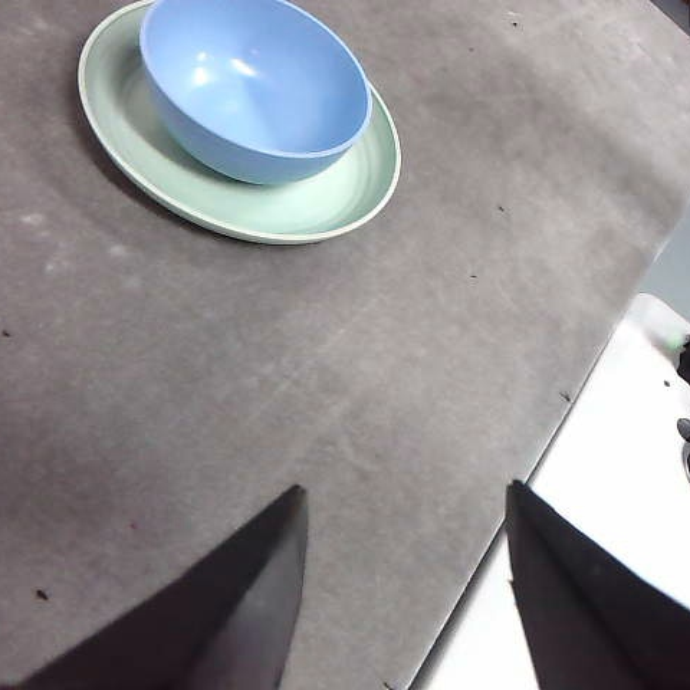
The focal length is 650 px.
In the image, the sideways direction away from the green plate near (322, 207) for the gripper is right.
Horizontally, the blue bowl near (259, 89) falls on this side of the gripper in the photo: left
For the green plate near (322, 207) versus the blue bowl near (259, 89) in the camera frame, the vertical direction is down.
